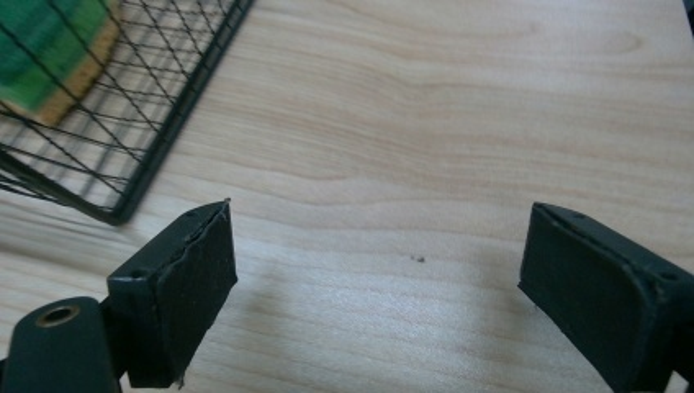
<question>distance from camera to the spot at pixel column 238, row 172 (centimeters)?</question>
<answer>The depth is 13.1 cm.</answer>
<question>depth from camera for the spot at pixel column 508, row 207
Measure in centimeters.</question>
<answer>Depth: 12.0 cm.</answer>
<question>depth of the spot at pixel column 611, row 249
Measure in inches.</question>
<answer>It's 2.6 in away.</answer>
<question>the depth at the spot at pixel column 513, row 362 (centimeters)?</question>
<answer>The camera is 9.9 cm from the spot at pixel column 513, row 362.</answer>
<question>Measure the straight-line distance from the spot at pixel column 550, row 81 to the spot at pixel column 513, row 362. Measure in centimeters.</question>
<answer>~11.1 cm</answer>
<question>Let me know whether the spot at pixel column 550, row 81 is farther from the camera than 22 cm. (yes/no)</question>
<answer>No.</answer>
